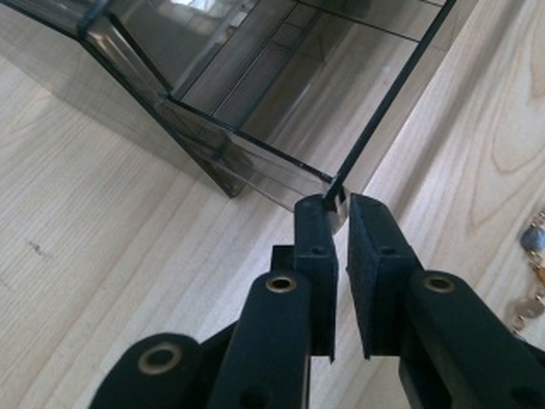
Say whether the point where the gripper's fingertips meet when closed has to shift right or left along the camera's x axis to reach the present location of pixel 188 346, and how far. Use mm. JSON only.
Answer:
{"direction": "left", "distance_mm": 31}

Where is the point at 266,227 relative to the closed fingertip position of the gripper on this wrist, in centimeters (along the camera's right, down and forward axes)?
(-2.0, 0.3, 5.5)

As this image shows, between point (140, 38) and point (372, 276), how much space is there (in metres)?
0.078

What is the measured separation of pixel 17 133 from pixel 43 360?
12.3 centimetres

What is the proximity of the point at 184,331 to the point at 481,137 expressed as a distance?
15.7 centimetres

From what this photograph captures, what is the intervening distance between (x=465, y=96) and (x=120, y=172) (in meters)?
0.173

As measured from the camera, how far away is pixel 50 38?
0.093 m

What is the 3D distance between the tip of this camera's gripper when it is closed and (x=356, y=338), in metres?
0.058

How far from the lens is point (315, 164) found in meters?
0.172

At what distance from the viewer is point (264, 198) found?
0.564 feet

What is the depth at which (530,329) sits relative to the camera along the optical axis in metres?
0.133

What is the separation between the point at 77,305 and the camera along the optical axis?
0.173 metres

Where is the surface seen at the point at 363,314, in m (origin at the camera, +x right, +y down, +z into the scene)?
(0.021, 0.025, 0.082)

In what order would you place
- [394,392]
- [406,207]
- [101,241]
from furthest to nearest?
1. [101,241]
2. [406,207]
3. [394,392]

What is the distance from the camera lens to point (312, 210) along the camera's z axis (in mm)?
94

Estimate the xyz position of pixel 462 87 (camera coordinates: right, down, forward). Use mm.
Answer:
(91, -56, 170)

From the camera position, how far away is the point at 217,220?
0.568 ft

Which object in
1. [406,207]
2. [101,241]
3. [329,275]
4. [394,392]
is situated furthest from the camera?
[101,241]

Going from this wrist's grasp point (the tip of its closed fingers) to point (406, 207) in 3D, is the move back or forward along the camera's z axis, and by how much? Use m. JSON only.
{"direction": "forward", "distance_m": 0.045}

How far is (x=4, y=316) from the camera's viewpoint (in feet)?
0.589

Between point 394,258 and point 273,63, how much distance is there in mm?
149

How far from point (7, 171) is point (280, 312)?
205 millimetres

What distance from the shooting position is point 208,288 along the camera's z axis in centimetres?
16.4

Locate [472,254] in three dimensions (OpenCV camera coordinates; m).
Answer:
(0.082, 0.021, 0.146)

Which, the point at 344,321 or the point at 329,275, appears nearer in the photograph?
the point at 329,275

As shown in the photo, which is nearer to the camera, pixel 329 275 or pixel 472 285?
pixel 329 275

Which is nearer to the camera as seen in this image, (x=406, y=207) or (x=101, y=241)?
(x=406, y=207)
